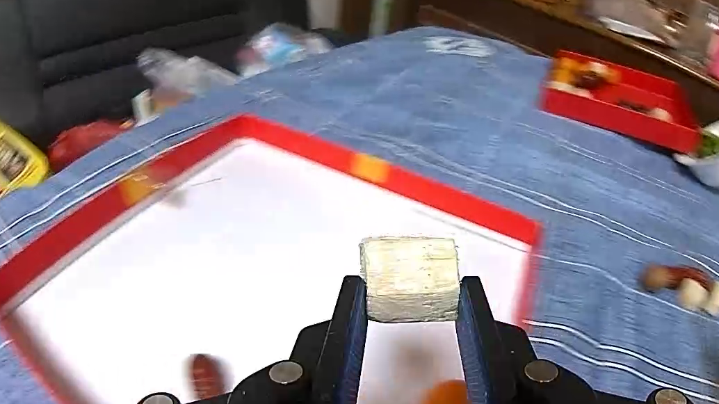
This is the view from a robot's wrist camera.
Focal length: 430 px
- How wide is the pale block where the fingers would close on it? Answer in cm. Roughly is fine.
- 3 cm
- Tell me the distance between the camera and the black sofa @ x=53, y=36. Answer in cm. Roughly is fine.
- 74 cm
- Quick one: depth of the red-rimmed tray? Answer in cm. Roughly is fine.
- 35 cm
